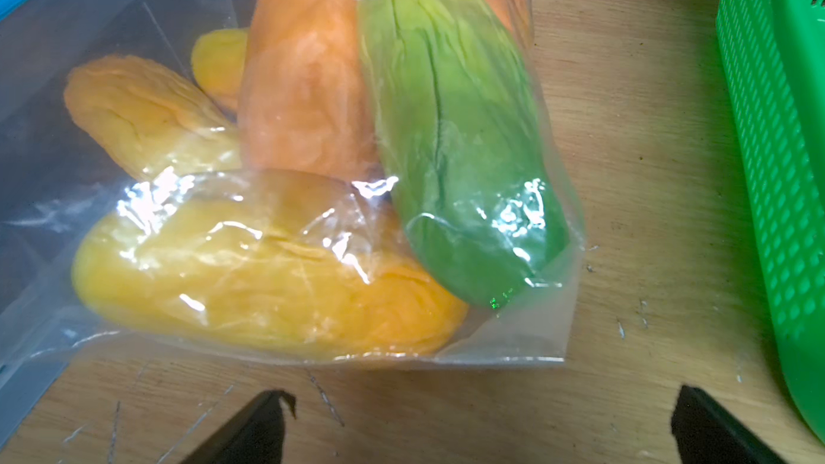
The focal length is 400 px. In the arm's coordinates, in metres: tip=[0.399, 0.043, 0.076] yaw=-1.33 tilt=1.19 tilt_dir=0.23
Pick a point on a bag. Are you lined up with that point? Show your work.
Bag: at (286, 49)
Spot straight below the gripper: (469, 458)
Gap right in the picture ≈ -0.061 m
Gap up in the picture ≈ 0.091 m
Picture right, in the arm's axes = (cos(yaw), sin(yaw)) = (cos(-1.33), sin(-1.33)) = (0.238, -0.971)
Picture up, in the arm's axes = (-sin(yaw), cos(yaw)) = (0.971, 0.238)
Move = gap right * picture right + gap up * picture up = -0.061 * (0.238, -0.971) + 0.091 * (0.971, 0.238) = (0.074, 0.081) m
New position = tip + move = (0.399, 0.043) + (0.074, 0.081) = (0.473, 0.124) m
Distance to move = sqrt(0.074^2 + 0.081^2) = 0.110 m
Lined up (within 0.02 m)? 0.110 >= 0.02, so no
